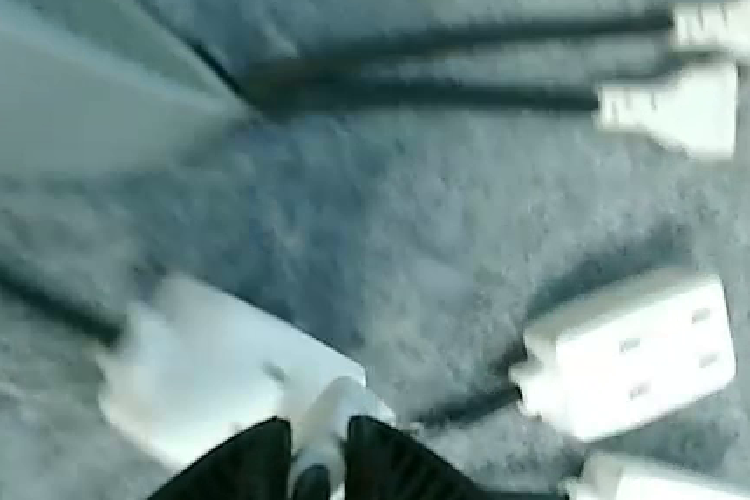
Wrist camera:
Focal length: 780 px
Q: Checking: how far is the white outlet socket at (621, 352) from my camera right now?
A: 189 mm.
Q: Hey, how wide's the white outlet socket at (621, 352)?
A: 35 mm.
